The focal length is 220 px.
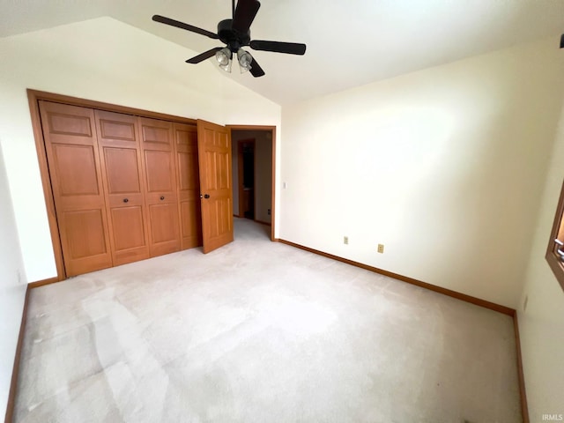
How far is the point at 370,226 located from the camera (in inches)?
110

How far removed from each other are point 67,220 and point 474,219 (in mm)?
4249

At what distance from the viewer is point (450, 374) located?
1393 millimetres

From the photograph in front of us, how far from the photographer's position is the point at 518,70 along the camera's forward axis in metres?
1.78

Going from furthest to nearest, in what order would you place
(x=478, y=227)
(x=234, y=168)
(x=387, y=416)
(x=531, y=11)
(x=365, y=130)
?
(x=234, y=168)
(x=365, y=130)
(x=478, y=227)
(x=531, y=11)
(x=387, y=416)

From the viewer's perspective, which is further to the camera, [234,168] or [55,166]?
[234,168]

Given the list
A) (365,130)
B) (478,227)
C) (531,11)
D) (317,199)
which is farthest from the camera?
(317,199)

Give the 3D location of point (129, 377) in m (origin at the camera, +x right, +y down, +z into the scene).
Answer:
(-0.92, 1.00, 1.33)

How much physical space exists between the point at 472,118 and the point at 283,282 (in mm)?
2442

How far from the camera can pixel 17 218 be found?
2184 millimetres

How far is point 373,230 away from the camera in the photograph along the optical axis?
2.78 metres

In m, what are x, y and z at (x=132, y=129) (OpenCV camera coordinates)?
(-1.88, -1.03, 2.78)

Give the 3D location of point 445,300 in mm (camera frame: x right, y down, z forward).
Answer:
(1627, 890, 2197)

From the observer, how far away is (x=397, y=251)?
261 centimetres

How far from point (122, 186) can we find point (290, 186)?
7.68 ft

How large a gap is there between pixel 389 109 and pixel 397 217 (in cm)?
122

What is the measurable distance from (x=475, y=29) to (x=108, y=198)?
12.9 feet

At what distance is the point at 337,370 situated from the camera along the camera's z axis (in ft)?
4.63

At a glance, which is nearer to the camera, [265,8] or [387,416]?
[387,416]

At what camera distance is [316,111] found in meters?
3.15

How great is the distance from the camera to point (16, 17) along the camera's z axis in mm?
1750

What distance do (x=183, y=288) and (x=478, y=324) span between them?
2.74m

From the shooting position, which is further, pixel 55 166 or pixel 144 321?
pixel 55 166
